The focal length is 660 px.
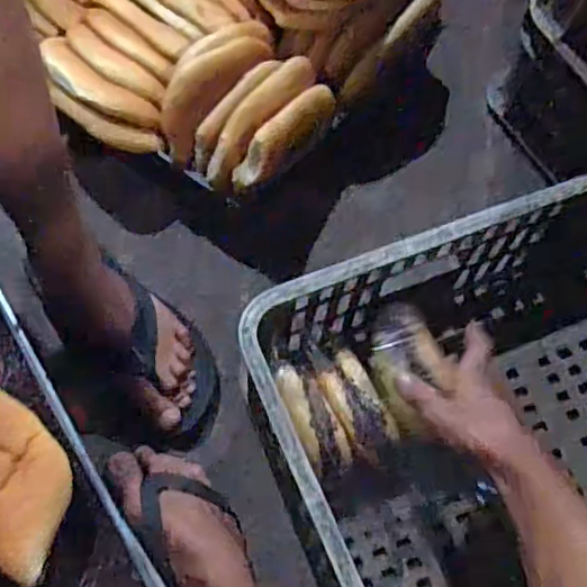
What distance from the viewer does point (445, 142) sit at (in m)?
0.846

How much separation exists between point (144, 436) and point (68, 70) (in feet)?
1.248

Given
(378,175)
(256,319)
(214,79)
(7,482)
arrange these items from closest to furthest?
1. (7,482)
2. (256,319)
3. (214,79)
4. (378,175)

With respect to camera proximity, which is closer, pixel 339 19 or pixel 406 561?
pixel 406 561

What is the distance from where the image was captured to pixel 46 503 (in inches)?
13.72

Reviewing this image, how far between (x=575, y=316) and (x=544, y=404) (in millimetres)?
109

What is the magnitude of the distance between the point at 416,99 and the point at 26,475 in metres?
0.630

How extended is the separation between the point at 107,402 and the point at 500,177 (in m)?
0.546

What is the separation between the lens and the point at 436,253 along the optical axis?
650mm

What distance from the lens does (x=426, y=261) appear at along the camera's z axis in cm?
64.8

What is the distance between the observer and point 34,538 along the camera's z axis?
1.105 feet

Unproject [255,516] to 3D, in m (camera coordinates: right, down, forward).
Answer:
(-0.038, 0.227, 0.652)

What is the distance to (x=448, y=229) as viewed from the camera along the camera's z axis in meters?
0.639

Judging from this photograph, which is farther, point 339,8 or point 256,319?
point 339,8

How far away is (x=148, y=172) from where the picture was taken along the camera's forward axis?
71.9 cm

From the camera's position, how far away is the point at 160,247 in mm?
732

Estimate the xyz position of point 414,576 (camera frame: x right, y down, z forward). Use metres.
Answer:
(0.117, 0.274, 0.627)

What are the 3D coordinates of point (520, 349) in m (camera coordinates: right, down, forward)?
(0.249, 0.064, 0.758)

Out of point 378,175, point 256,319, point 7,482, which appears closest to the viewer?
point 7,482

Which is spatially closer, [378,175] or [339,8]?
[339,8]

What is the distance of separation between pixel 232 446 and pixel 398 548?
0.633 ft

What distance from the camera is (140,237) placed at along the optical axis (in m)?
0.724

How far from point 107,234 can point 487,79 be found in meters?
0.491
